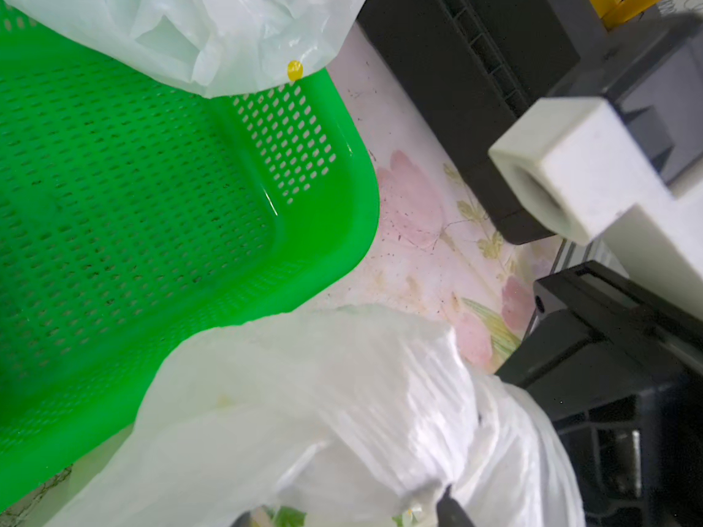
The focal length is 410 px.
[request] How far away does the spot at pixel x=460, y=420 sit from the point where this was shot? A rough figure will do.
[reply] 4 inches.
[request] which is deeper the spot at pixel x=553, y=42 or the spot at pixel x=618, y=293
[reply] The spot at pixel x=553, y=42.
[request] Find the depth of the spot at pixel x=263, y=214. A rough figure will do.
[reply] 14 inches.
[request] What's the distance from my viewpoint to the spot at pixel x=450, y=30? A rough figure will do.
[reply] 16 inches.
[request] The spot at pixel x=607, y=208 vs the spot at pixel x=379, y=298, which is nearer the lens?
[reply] The spot at pixel x=607, y=208.
